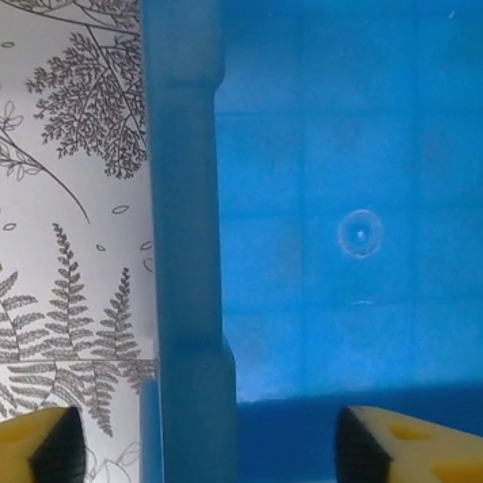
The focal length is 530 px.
Q: In which direction and by how much should the end effector translate sideways to align with the blue bin at pixel [185, 210]? Measure in centimeters. Just the number. Positive means left.
A: +0.4
Q: Using the camera on my hand, how far up or down is the blue bin at pixel [185, 210] from where I point? Measure in centimeters. Just the number. Count down as positive.
A: -4.4
Q: Depth of the blue bin at pixel [185, 210] from the viewer? Measure in centimeters. Just the number.
A: 7.1
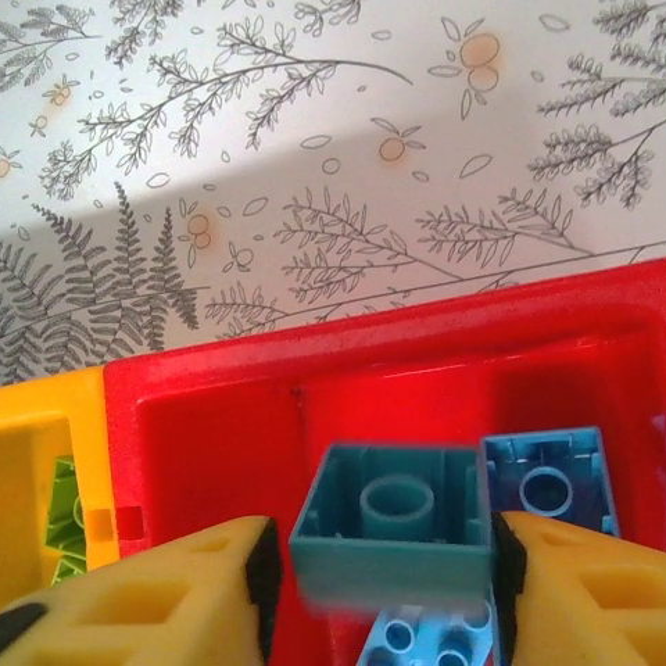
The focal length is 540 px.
Q: In which direction and by how much should the end effector translate sideways to align with the red bin at pixel [210, 418]? Measure in centimeters. Just the number. Use signs: + is left.
A: +4.3
Q: Depth of the red bin at pixel [210, 418] from the viewer? Measure in centimeters. Just the number.
A: 13.4
